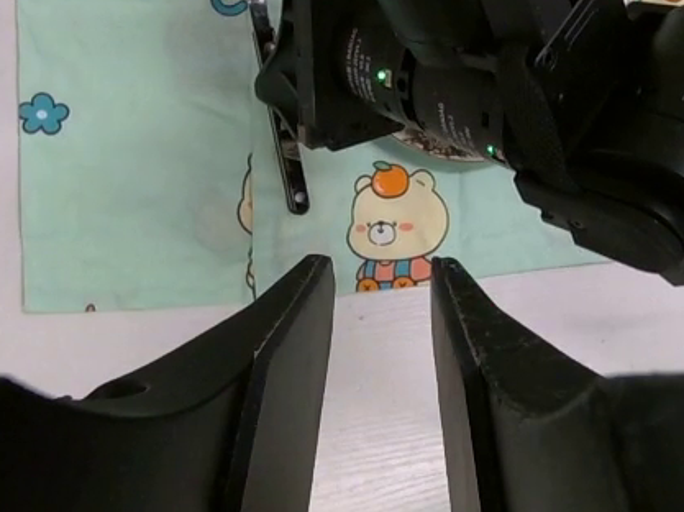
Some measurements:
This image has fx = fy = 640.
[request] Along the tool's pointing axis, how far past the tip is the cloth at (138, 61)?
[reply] About 22.6cm, forward only.
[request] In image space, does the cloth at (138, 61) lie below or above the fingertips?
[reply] In the image, the cloth at (138, 61) is above the fingertips.
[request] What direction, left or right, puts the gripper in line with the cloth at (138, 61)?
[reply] Left, judging by the image.
